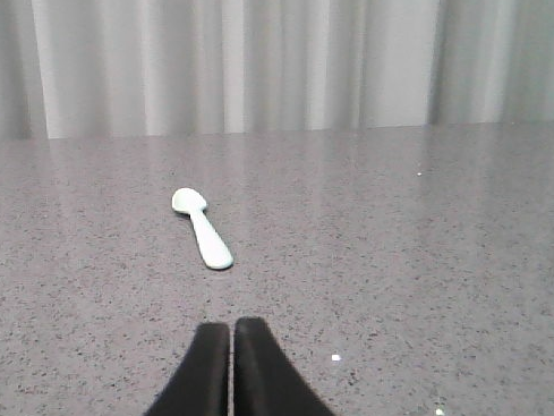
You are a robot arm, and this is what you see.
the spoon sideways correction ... 3.0 cm left
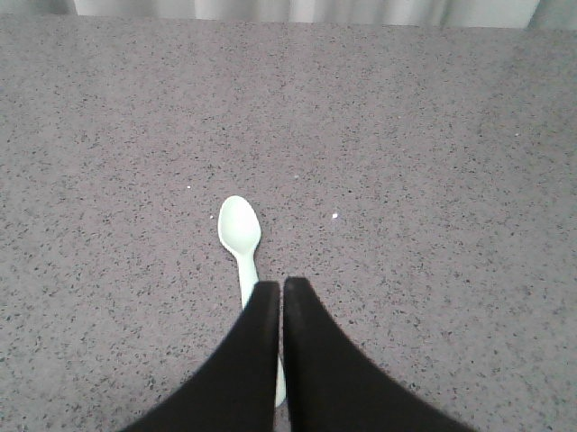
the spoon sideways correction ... 2.8 cm left
